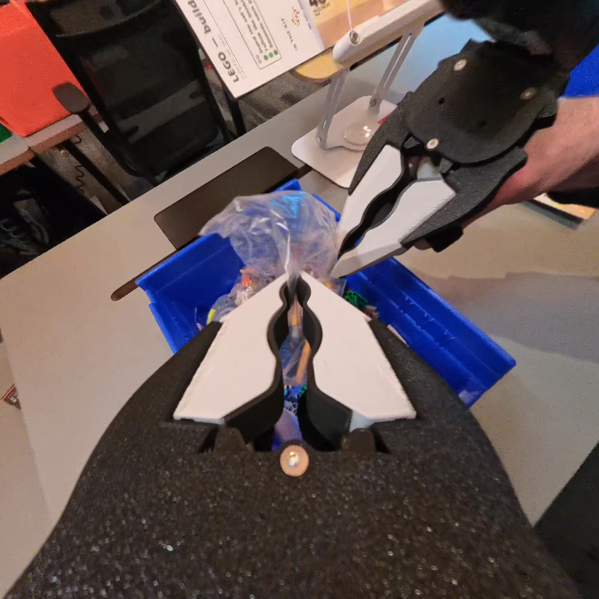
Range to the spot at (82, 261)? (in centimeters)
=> Close to 41.2 centimeters.
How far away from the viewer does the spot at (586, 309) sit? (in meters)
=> 0.301 meters from the camera.
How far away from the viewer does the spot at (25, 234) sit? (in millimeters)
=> The depth is 1307 millimeters.
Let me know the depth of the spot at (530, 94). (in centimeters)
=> That's 12.5 centimeters.
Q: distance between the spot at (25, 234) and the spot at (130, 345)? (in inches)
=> roughly 62.6 inches
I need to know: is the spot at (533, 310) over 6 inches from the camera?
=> yep
